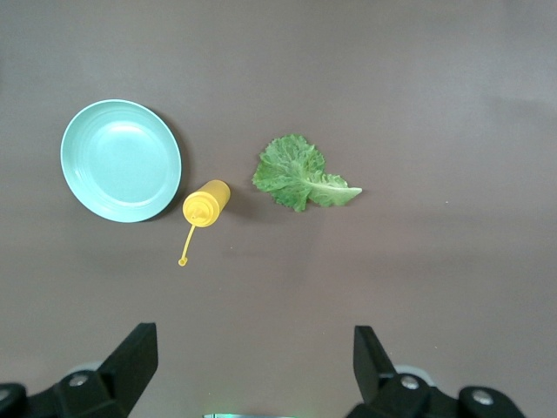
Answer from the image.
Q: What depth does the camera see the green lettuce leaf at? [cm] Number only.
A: 54.9
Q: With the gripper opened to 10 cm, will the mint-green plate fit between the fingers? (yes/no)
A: no
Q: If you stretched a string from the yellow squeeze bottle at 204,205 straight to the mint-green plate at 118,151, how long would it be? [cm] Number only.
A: 23.5
